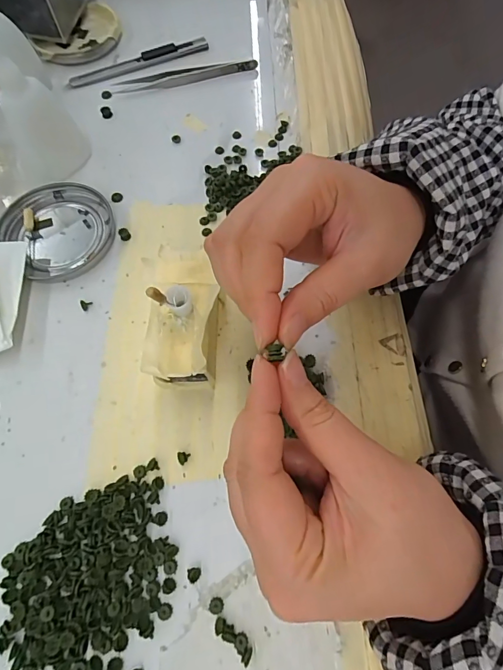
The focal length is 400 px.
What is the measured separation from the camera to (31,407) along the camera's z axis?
0.848ft

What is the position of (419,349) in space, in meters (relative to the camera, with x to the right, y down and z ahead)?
(0.156, 0.010, 0.351)

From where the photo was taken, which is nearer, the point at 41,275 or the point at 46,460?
the point at 46,460

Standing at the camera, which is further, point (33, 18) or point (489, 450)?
point (33, 18)

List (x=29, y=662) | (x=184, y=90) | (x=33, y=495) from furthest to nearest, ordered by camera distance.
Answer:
(x=184, y=90) > (x=33, y=495) > (x=29, y=662)

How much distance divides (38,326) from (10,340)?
0.85 inches

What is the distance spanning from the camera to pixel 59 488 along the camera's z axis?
241 millimetres

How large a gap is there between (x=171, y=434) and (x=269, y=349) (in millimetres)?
115

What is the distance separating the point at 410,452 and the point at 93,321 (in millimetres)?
217

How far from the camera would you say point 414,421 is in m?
0.24

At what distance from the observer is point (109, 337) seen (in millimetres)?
270

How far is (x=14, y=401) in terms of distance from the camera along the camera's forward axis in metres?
0.26

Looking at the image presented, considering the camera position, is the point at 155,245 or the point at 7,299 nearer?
the point at 7,299

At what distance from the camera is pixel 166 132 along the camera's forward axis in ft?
1.07

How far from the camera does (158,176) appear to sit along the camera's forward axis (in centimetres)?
31.5

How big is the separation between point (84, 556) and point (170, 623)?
0.183ft

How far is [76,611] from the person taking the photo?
8.45 inches

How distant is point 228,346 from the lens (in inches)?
10.35

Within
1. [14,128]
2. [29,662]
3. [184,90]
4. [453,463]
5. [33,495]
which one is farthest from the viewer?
[184,90]

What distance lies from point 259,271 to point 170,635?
0.19 metres

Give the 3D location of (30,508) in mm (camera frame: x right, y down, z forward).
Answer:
(-119, 93, 240)

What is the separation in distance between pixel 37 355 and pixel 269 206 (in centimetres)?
19.1

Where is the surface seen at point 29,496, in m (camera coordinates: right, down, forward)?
(-0.121, 0.087, 0.242)
